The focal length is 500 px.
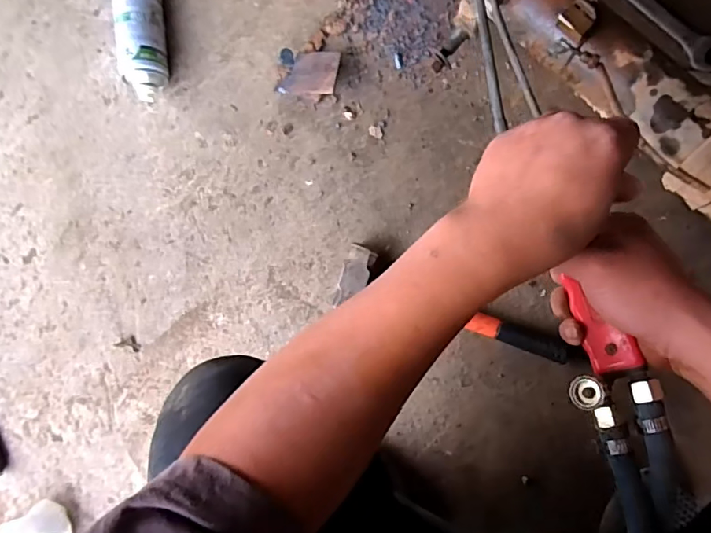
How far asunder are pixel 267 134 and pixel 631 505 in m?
0.655

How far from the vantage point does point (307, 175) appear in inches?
29.45

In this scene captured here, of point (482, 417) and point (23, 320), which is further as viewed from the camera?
point (23, 320)

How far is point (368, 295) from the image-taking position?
28.6 cm

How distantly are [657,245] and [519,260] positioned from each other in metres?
0.116

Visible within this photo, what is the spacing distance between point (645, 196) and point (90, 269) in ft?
2.732

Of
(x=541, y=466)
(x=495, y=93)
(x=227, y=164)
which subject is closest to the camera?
(x=495, y=93)

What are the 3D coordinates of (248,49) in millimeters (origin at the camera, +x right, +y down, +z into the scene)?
(-155, -324, 775)

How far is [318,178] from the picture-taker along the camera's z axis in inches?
29.27

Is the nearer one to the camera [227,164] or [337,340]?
[337,340]

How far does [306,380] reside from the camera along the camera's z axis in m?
0.270

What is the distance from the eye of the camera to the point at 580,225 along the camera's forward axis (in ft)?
0.872

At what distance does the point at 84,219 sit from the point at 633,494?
0.841 meters

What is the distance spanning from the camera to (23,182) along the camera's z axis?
0.870 m

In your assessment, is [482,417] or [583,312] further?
[482,417]

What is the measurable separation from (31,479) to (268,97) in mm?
727

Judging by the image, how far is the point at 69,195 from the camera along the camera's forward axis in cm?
85.4

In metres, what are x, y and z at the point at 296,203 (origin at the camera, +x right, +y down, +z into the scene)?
(-0.083, -0.093, 0.752)

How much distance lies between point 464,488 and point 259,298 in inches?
15.83

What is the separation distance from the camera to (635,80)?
453mm

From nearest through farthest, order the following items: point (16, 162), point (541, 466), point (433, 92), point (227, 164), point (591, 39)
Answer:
1. point (591, 39)
2. point (541, 466)
3. point (433, 92)
4. point (227, 164)
5. point (16, 162)

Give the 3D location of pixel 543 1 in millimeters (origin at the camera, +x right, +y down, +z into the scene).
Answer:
(186, -260, 479)

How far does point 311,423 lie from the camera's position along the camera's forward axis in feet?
0.867
